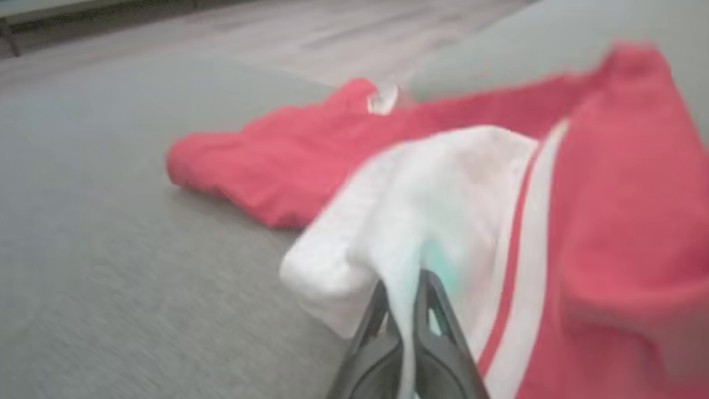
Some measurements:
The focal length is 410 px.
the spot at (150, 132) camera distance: 12.4 in
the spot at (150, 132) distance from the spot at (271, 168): 5.0 in
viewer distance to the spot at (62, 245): 8.3 in
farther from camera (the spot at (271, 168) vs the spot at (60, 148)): The spot at (60, 148)
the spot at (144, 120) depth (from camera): 13.1 in
